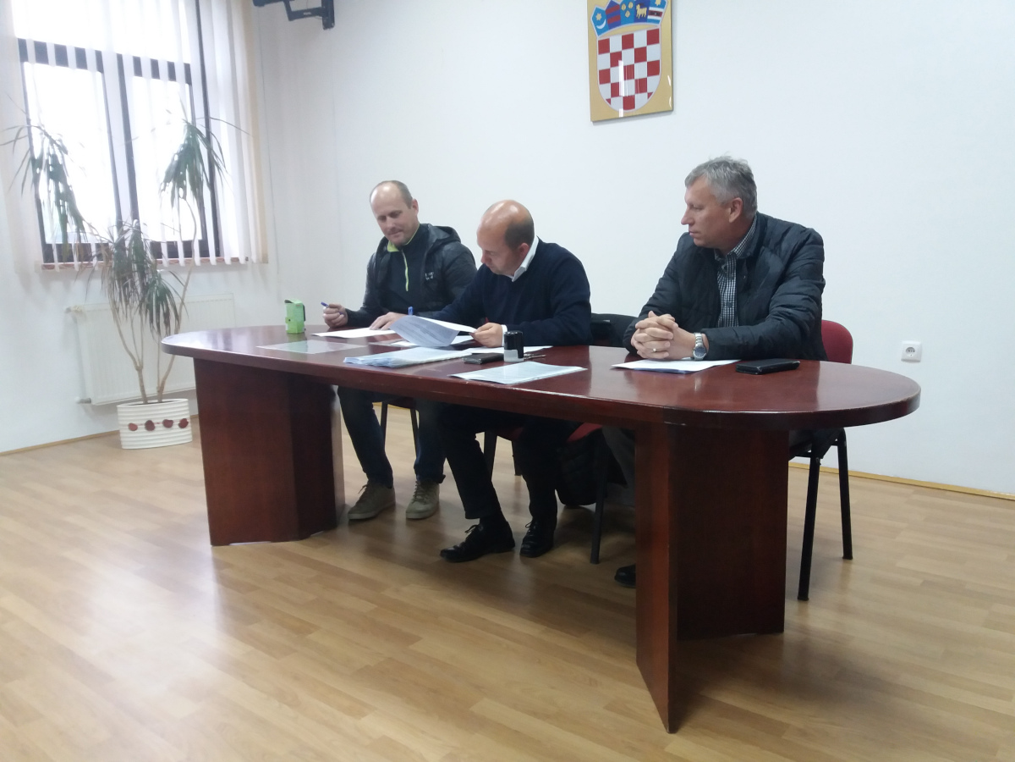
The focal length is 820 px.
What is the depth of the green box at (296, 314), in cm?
341.8
